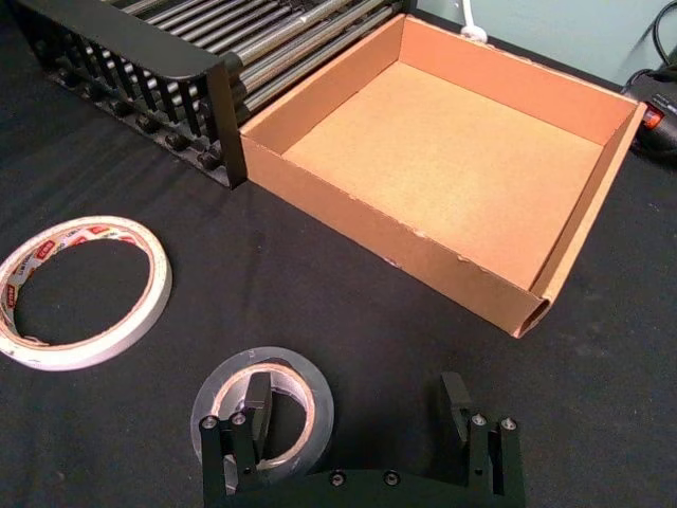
**Work out how far the spot at pixel (583, 209) is from the camera's viewpoint. Roughly is fine.**
9 in

**I'm trying to tell which is farther from the camera, the spot at pixel (163, 490) or the white tape at pixel (79, 291).**
the white tape at pixel (79, 291)

**Please determine whether the brown box at pixel (349, 217) is closer to the camera than the silver tape at pixel (217, 386). Reply YES or NO.**
NO

**Could you estimate how far the spot at pixel (40, 464) is from the camera? Roughly is fine.**
7 in

**Tell me how far it is between the brown box at pixel (349, 217) and the silver tape at pixel (217, 386). Roughly is fine.**
5 in

**From where this photo was taken, how far away is the spot at pixel (559, 144)? Roughly is fine.**
12 in

**Give the 3D distance separating the white tape at pixel (79, 291) and the spot at pixel (559, 144). Roughly is fine.**
13 in

